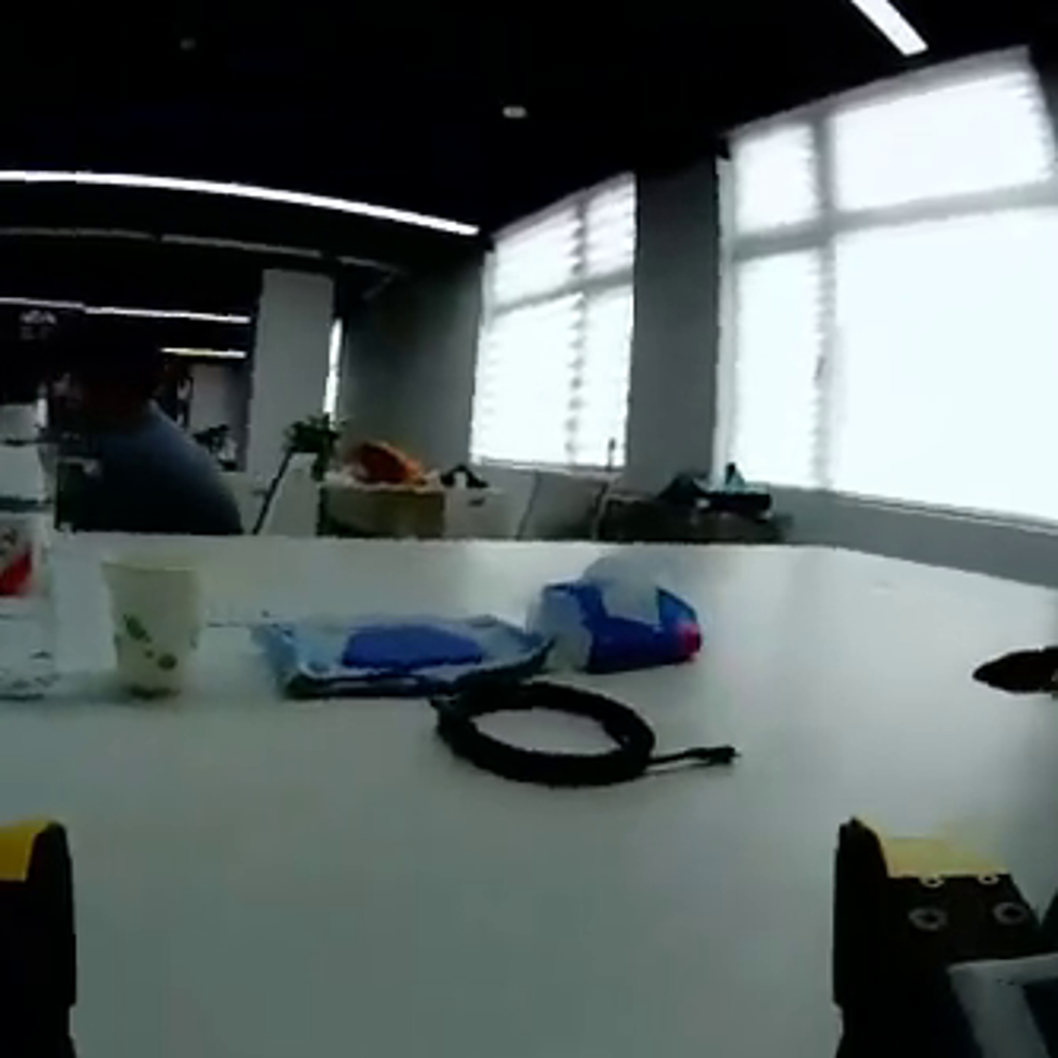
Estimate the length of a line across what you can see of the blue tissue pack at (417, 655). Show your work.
Real size ~ 21.0 cm
Opposite edges: (267, 655), (546, 655)
Size in the image = 546 - 267 = 279 px
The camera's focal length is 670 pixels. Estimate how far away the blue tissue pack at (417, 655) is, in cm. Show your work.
Depth = focal length * real size / size in the image = 670 * 21.0 / 279 = 50.4 cm
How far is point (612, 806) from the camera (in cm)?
30.5
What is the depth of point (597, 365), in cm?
382.4
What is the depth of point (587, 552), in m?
1.31
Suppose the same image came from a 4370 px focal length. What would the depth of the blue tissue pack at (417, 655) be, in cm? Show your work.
Depth = focal length * real size / size in the image = 4370 * 21.0 / 279 = 328.9 cm
